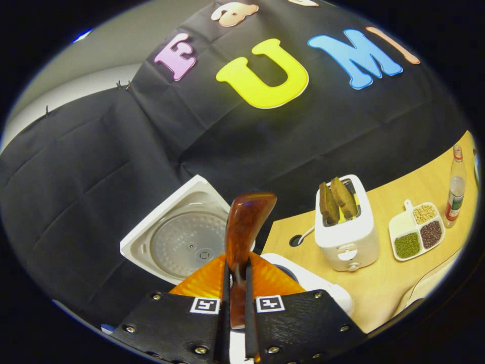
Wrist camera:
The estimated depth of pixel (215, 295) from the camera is 0.071 m.
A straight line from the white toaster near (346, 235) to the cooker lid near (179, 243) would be 0.325 m long.
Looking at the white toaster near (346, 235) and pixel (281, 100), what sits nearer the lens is the white toaster near (346, 235).
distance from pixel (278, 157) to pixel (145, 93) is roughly 0.997 m
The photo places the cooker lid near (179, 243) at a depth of 0.287 m.
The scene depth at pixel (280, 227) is 0.696 m.
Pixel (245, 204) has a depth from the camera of 0.089 m.
